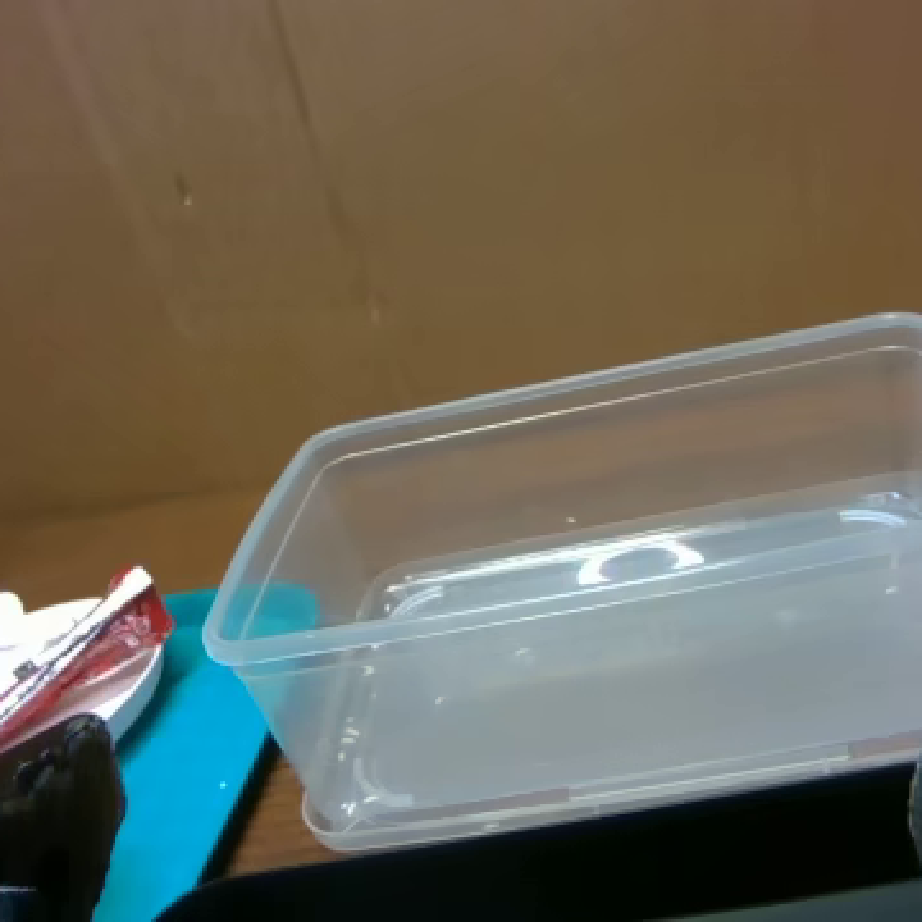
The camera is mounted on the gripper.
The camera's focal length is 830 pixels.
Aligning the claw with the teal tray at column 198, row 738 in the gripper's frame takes 15.3cm to the left and 21.9cm down.
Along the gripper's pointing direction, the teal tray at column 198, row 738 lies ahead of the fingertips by 23.5cm.
